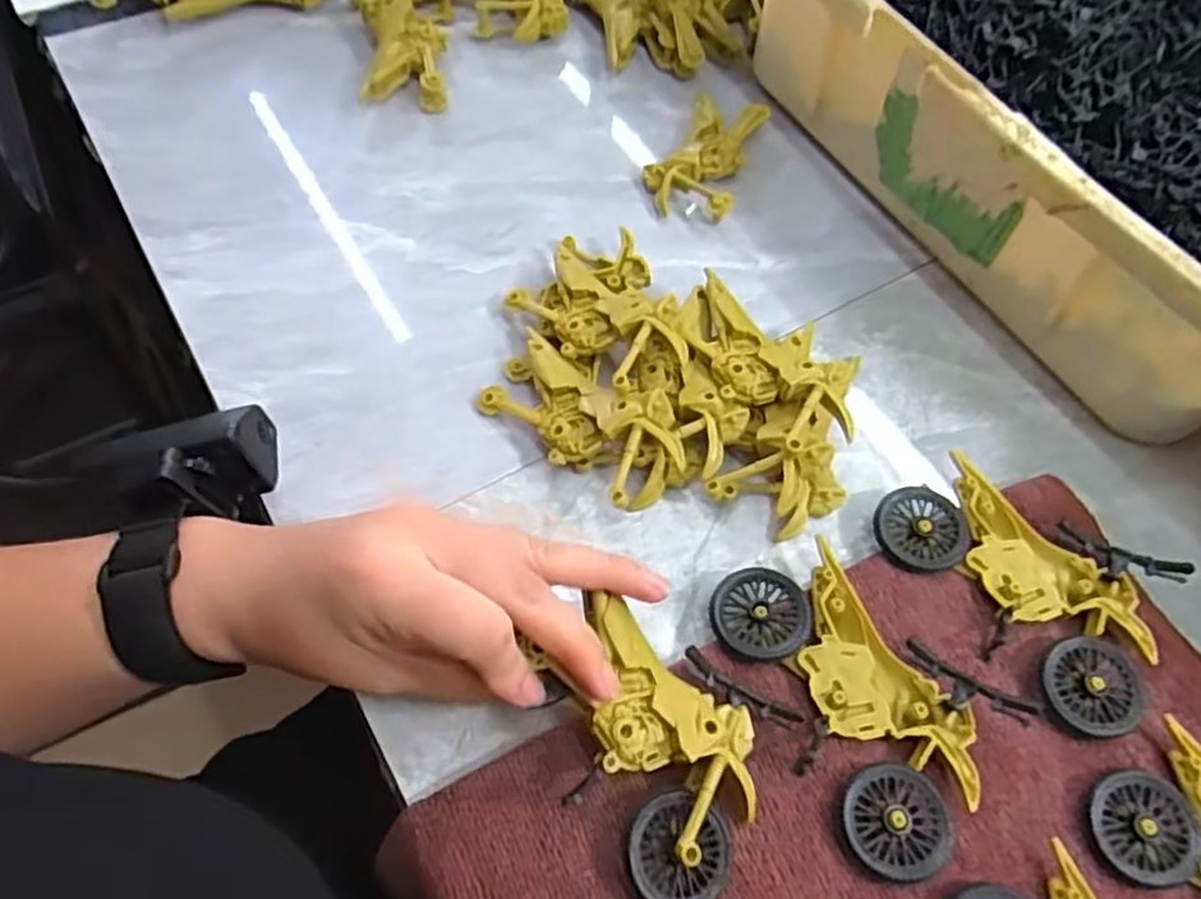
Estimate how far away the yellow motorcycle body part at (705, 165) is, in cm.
45.9
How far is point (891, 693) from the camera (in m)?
0.292
